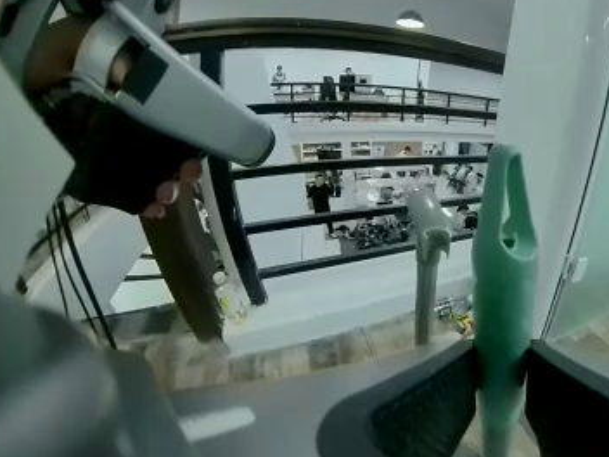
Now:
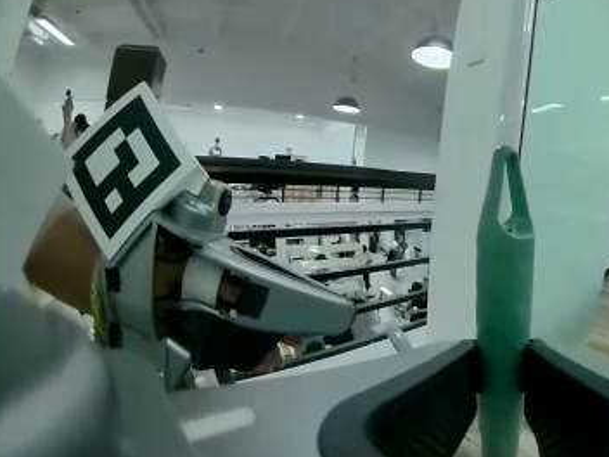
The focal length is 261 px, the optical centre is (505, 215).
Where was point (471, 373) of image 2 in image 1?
on the gripper
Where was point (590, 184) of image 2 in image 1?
out of view
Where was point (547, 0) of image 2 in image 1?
out of view
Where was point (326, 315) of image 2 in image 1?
moved
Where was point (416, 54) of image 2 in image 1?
out of view
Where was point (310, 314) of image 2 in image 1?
moved
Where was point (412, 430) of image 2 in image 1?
on the gripper
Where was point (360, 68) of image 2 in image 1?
out of view
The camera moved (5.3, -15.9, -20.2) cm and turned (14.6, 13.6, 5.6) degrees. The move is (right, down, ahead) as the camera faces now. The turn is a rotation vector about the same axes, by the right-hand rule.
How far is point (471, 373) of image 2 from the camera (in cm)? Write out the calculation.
Same point in image 1: it moves with the camera, so can't triangulate
Estimated depth ≈ 9.6 cm
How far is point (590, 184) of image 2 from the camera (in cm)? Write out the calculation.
Same point in image 1: out of view, so can't triangulate
Estimated depth ≈ 123.3 cm
